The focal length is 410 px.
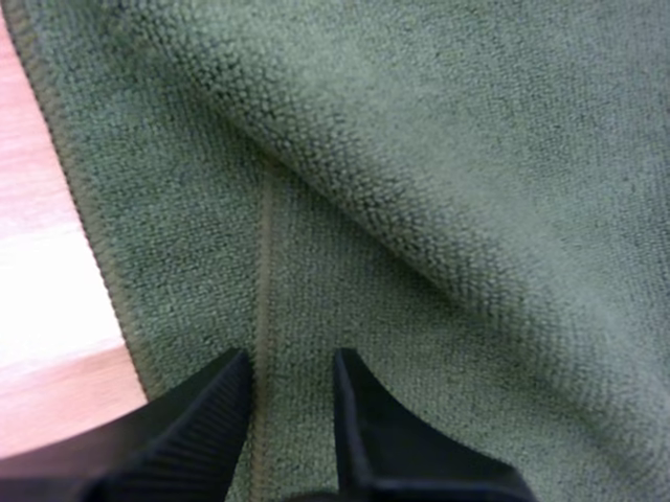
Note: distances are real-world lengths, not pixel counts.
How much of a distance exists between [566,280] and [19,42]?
16.6 cm

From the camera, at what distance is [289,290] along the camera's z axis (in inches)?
4.79

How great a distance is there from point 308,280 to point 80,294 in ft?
0.209

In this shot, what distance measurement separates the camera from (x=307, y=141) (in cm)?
10.4

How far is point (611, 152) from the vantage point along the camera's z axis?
0.443 feet

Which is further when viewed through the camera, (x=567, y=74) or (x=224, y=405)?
(x=567, y=74)

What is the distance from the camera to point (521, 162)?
13.1cm

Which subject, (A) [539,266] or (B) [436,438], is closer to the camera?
(B) [436,438]

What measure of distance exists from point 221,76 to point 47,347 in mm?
88

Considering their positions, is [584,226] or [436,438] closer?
[436,438]

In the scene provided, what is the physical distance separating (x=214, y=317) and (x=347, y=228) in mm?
47

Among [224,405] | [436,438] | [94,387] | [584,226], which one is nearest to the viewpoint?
[436,438]

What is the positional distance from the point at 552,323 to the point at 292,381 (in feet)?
0.258

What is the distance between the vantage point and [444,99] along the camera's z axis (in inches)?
4.91

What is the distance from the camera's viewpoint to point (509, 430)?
14.0 cm

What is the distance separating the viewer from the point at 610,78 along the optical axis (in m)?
0.132

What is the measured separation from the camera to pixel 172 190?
114mm

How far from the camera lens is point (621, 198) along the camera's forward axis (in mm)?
138

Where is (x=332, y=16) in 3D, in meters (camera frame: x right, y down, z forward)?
(-0.002, -0.068, 0.115)

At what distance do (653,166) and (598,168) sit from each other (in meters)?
0.022

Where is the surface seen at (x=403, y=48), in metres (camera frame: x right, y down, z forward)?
(0.019, -0.062, 0.121)

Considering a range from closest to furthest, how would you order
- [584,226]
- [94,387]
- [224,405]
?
[224,405] < [94,387] < [584,226]

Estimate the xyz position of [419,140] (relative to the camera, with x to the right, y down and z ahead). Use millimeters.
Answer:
(23, -33, 117)
